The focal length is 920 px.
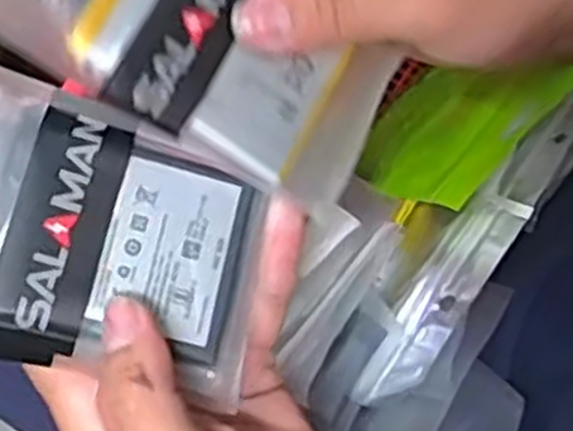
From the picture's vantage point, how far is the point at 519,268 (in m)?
0.378

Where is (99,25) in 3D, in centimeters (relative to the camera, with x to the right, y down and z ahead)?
(-5.8, -5.8, 28.2)

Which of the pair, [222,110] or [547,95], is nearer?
[222,110]

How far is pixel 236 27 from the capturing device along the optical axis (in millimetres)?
298

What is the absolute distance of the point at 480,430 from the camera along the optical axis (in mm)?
362

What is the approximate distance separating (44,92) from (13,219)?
4.3 centimetres

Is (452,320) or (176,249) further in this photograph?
(452,320)

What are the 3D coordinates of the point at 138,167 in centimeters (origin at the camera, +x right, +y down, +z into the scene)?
(-4.9, -1.6, 30.2)

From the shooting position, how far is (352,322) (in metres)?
0.382

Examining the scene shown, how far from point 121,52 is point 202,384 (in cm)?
10.8

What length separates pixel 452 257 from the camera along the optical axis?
0.385 m

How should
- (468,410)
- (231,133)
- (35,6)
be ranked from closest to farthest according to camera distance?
1. (35,6)
2. (231,133)
3. (468,410)

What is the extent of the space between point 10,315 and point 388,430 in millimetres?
166

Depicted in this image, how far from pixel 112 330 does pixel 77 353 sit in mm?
17

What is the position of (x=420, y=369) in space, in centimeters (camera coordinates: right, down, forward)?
(5.2, 6.0, 36.5)

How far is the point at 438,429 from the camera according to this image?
1.208 ft

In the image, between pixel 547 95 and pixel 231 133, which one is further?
pixel 547 95

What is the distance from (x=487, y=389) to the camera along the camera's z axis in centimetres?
36.4

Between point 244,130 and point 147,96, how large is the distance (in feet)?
0.113

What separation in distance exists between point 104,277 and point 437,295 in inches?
5.77

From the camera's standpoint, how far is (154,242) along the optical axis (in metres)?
0.299

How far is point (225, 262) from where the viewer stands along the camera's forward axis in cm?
30.6

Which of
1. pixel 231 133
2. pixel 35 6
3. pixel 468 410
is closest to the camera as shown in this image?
pixel 35 6
